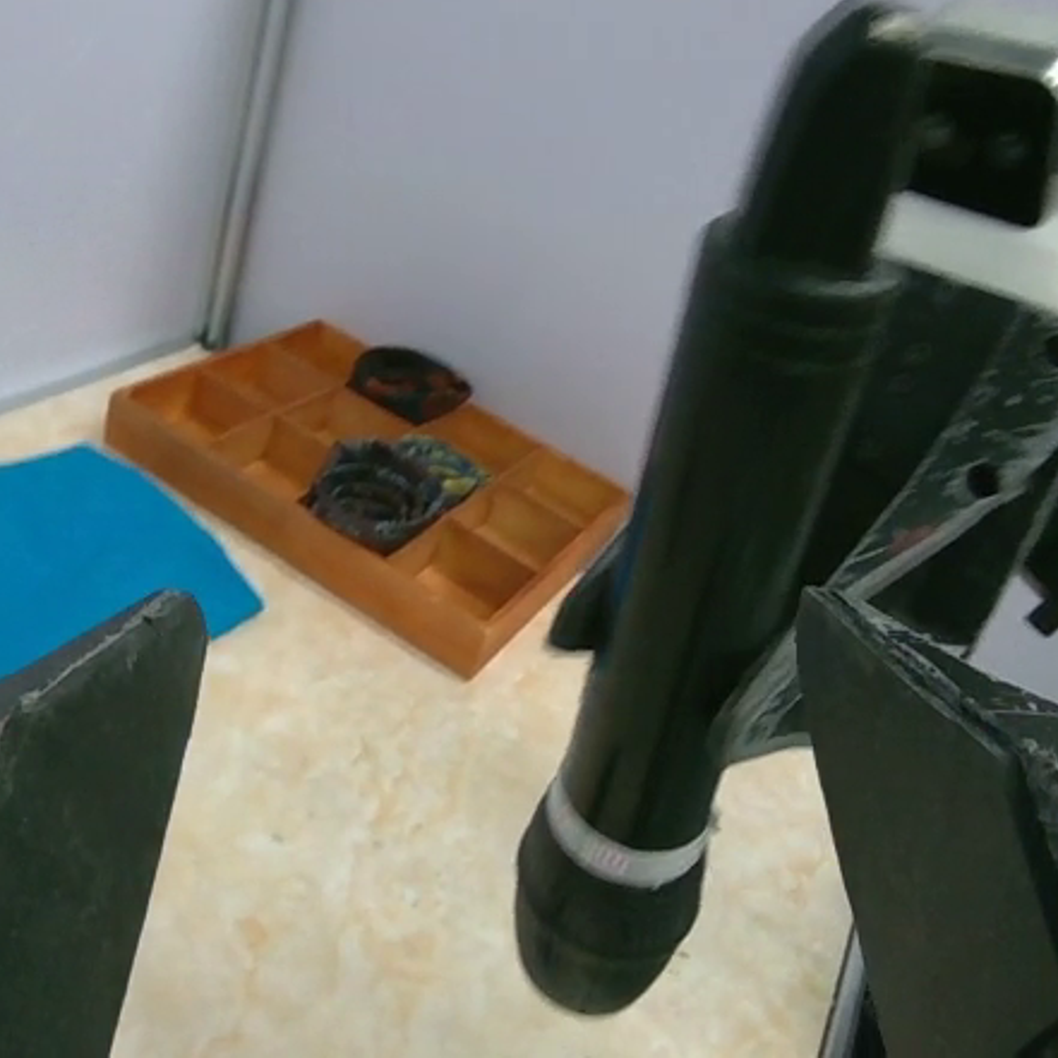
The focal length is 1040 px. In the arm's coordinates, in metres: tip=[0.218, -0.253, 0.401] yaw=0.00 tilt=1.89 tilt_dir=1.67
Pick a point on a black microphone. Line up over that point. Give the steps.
Black microphone: pixel (680, 608)
Going straight down, the gripper lands: below the picture
Error right in the picture ≈ 0.037 m
Error up in the picture ≈ 0.030 m
Picture right, in the arm's axes = (cos(yaw), sin(yaw)) = (cos(0.00), sin(0.00)) = (1.000, 0.000)
Picture up, in the arm's axes = (-sin(yaw), cos(yaw)) = (0.000, 1.000)
Move = error right * picture right + error up * picture up = 0.037 * (1.000, 0.000) + 0.030 * (0.000, 1.000) = (0.037, 0.030) m
Goal = tip + move = (0.218, -0.253) + (0.037, 0.030) = (0.255, -0.223) m
Distance to move = sqrt(0.037^2 + 0.030^2) = 0.048 m
Already lined up (within 0.02 m)? 0.048 >= 0.02, so no
